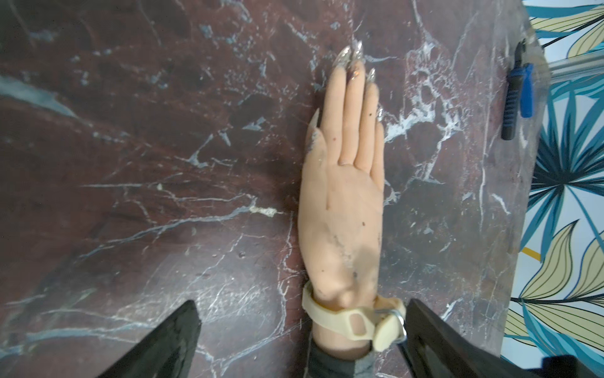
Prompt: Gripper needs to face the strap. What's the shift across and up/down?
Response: 4.7 cm to the right and 3.1 cm down in the gripper's own frame.

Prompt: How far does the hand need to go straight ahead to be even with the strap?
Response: Looks like 1.2 cm.

